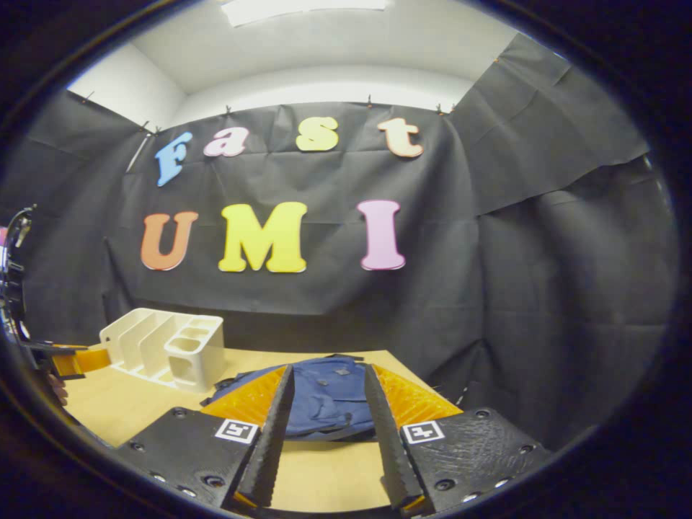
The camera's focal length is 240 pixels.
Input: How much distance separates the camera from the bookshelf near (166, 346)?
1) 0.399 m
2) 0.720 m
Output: 1
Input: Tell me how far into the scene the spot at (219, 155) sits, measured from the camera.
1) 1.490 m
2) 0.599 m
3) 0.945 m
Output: 3
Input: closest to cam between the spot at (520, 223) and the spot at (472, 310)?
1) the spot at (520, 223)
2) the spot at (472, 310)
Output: 1
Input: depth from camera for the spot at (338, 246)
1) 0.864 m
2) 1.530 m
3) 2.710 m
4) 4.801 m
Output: 1
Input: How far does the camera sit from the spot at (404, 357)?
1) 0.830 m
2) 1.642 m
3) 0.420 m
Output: 1
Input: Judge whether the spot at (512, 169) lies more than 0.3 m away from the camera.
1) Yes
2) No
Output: 1
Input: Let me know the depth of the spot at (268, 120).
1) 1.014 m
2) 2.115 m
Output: 1
